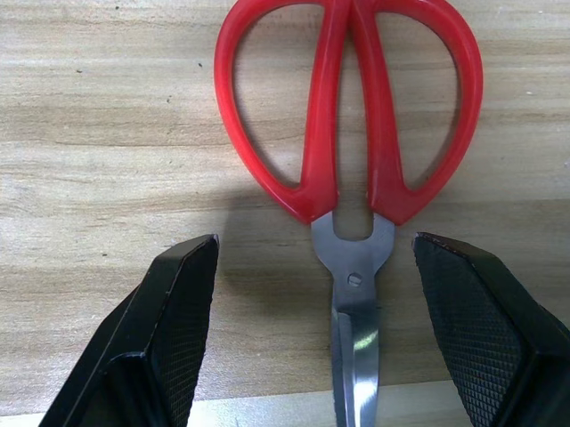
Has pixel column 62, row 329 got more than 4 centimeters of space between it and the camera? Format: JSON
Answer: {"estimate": true}
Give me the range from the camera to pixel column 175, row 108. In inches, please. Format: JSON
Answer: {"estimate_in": 4.6}
